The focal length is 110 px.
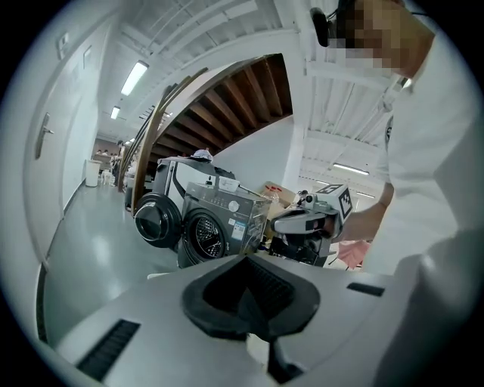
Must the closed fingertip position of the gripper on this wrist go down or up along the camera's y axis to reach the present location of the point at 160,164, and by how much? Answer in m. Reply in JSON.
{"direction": "up", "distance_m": 0.397}

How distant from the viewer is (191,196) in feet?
2.782

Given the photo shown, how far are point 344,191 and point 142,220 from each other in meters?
1.248

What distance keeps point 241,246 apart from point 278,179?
1.659 meters

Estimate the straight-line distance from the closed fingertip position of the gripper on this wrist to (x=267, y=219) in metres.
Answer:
1.115

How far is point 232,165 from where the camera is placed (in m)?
2.404

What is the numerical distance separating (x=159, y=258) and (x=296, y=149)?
3493 mm

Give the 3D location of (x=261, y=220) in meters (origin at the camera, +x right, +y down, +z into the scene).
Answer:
(0.149, 0.214, 0.902)

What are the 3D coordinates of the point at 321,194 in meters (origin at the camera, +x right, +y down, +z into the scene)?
(0.182, 0.001, 0.235)

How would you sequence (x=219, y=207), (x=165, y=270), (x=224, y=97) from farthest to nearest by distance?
(x=224, y=97) → (x=165, y=270) → (x=219, y=207)

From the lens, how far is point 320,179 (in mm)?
4868

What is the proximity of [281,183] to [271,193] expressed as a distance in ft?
2.317

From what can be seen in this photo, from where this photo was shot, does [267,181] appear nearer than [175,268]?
No

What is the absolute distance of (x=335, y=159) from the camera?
302.5 centimetres

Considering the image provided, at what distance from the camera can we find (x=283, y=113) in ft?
6.153

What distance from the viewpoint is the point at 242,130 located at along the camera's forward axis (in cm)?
212.0

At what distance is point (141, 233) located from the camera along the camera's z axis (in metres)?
0.788

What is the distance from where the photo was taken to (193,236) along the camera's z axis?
0.900 metres

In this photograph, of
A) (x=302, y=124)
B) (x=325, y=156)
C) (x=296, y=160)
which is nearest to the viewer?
(x=302, y=124)

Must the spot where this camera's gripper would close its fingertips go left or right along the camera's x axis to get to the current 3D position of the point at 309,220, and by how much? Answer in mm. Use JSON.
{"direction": "right", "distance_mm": 115}

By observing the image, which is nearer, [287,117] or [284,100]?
[284,100]

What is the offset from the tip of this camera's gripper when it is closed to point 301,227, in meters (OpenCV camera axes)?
(0.099, 0.007, 0.081)

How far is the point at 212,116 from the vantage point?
1615 mm

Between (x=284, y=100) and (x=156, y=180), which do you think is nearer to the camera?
(x=156, y=180)

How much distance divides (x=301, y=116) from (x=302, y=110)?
18.7cm

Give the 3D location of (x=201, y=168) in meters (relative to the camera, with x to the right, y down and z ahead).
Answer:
(-0.443, -0.276, 1.194)

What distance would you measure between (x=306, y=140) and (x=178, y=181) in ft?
10.565
